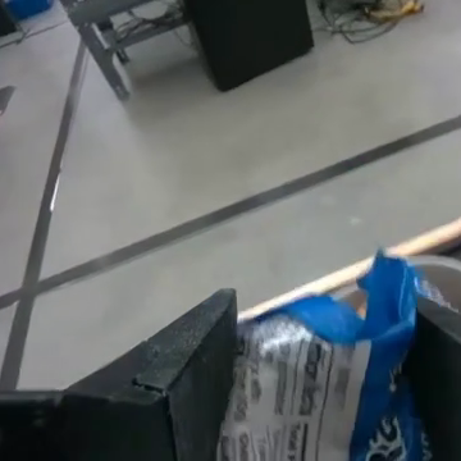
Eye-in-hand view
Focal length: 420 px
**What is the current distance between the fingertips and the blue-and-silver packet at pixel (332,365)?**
1.2 in from the fingertips.

